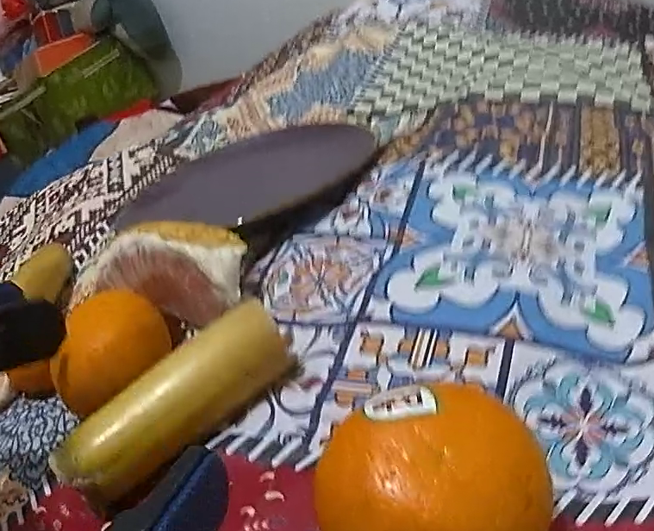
Q: I need to know: is point column 439, row 362 nearer the camera than point column 418, row 103 is? Reply YES or NO.
A: YES
Q: I need to know: is point column 389, row 524 nearer the camera than point column 351, row 423 is? Reply YES or NO.
A: YES
Q: I need to know: is point column 549, row 491 nearer the camera than point column 271, row 456 is? Reply YES or NO.
A: YES
Q: distance point column 418, row 103 and point column 439, row 362
A: ~29.9 centimeters
Q: Point column 342, row 447 from point column 389, row 524, distance?
A: ~2.5 centimeters
Q: If I'm looking through this camera, how far away is point column 342, row 447?
A: ~13.5 centimeters
